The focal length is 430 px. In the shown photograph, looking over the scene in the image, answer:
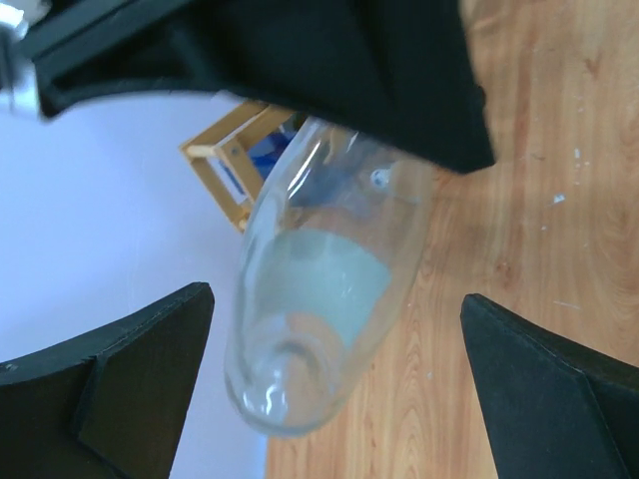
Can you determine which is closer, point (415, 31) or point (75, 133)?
point (415, 31)

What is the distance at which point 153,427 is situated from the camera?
0.352ft

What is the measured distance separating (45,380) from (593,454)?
90 mm

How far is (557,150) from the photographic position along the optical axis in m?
0.38

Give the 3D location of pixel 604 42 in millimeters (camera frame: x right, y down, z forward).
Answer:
(243, -168, 354)

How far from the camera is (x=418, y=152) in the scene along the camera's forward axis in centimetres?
12.6

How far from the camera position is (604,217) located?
344 mm

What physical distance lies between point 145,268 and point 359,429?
0.39m

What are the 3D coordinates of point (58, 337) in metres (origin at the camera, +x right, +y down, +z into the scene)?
(-0.357, 0.135, 0.600)

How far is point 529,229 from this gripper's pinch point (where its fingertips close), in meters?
0.32

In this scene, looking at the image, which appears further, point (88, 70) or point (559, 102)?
point (559, 102)

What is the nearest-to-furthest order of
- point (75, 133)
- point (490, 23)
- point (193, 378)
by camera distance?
point (193, 378)
point (490, 23)
point (75, 133)

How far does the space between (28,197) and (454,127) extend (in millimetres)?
621

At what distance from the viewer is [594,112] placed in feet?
1.17

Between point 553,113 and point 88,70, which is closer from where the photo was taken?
point 88,70

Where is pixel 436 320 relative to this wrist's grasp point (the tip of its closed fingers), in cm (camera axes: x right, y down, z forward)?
(12.6, 7.1, 32.9)

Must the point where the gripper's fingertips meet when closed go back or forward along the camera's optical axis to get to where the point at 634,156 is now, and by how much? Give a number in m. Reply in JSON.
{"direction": "forward", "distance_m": 0.180}

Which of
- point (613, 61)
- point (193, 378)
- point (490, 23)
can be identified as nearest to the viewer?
point (193, 378)

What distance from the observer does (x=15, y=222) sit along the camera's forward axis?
0.57 metres

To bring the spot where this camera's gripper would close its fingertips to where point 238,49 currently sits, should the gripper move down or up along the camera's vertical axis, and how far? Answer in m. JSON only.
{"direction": "up", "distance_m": 0.068}

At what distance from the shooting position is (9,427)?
0.06 metres

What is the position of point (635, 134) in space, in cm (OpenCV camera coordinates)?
(25.2, -8.4, 33.0)

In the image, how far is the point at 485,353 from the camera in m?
0.12

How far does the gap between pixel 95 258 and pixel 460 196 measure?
19.85 inches

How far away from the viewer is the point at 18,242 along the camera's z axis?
57.3 cm

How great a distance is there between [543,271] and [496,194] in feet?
0.30

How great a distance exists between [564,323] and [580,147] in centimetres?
15.4
